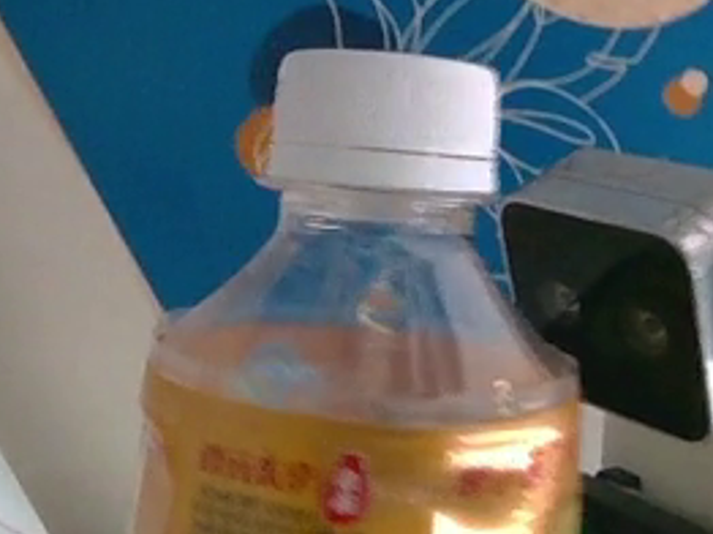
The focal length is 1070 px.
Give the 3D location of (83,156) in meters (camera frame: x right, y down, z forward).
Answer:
(-0.196, -0.080, 0.768)

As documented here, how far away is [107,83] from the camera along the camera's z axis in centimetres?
75.6

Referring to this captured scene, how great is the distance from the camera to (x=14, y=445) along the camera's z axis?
808 mm

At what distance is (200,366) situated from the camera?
12.7cm

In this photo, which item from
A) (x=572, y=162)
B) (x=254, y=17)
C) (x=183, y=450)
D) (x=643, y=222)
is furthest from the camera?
(x=254, y=17)

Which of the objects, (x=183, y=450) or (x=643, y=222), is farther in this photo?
(x=643, y=222)

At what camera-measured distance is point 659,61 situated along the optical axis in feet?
2.361

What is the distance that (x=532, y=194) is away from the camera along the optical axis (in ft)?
0.621

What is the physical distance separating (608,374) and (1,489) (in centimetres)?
62.3

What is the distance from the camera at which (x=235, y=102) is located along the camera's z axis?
75.1cm

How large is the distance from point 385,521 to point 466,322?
2.6cm

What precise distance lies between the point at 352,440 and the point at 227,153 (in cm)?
65.4

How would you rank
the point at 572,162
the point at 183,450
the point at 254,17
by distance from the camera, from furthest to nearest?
the point at 254,17 → the point at 572,162 → the point at 183,450

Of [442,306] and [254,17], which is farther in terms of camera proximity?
[254,17]

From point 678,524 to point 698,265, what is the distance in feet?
0.175

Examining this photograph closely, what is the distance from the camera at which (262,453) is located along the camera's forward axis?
12.2 centimetres

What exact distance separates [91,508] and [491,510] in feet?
2.433

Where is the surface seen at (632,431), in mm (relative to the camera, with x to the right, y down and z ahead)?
(52, 30, 205)

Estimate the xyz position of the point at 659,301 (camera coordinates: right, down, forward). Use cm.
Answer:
(4.9, 0.5, 17.5)

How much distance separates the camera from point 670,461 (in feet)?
0.661

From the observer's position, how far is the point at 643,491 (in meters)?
0.207

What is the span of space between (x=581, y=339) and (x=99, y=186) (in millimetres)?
626
